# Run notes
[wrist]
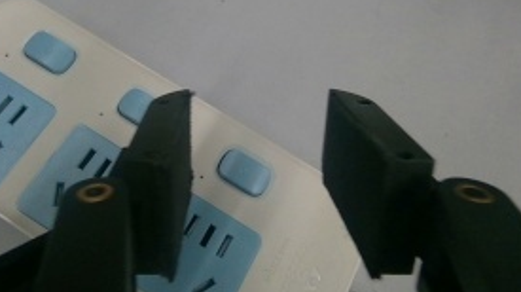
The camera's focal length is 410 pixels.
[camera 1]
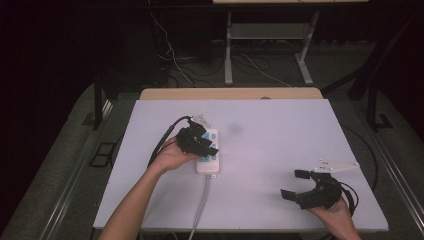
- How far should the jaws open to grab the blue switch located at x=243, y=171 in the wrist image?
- Approx. 0.5 inches
